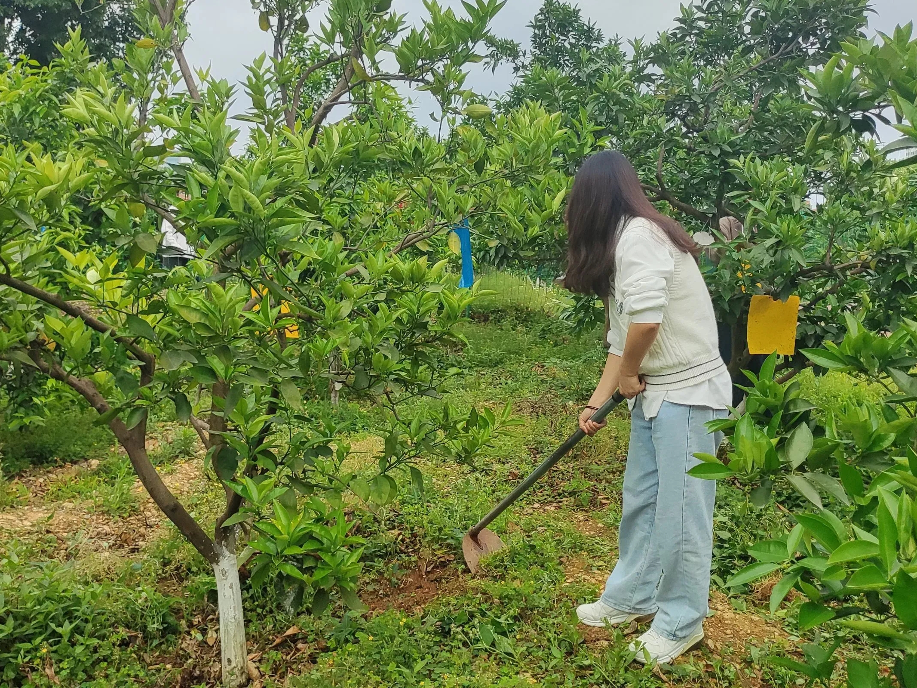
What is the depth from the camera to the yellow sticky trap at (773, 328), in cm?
302.9
